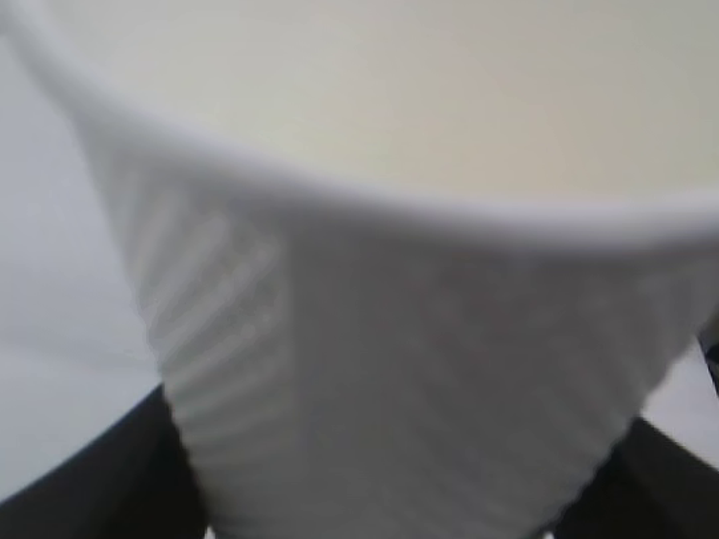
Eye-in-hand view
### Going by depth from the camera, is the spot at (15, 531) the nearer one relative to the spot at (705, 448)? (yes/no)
Yes.

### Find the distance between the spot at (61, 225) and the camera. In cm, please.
39.9 cm.

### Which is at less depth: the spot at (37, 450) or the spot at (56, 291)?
The spot at (37, 450).

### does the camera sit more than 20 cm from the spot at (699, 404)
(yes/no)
Yes.

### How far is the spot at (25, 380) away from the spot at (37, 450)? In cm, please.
4.2 cm.

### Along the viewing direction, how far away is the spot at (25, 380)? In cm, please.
30.6 cm.

